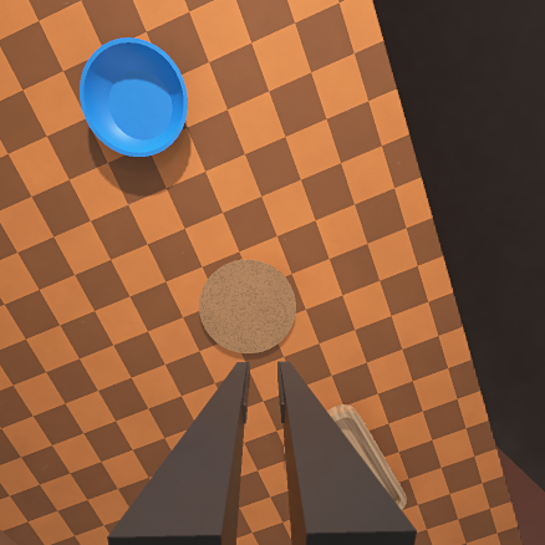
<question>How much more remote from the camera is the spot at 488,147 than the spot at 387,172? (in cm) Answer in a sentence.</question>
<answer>In this image, the spot at 488,147 is behind the spot at 387,172 by roughly 37.7 cm.</answer>
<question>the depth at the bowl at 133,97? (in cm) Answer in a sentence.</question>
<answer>The bowl at 133,97 lies at roughly 25.1 cm from the camera.</answer>
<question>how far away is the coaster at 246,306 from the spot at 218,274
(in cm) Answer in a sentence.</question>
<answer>As the crow flies, the spot at 218,274 to the coaster at 246,306 is 3.8 cm.</answer>
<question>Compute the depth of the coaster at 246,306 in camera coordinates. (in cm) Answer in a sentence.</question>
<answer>Seen from the camera, the coaster at 246,306 lies at a depth of 27.6 cm.</answer>
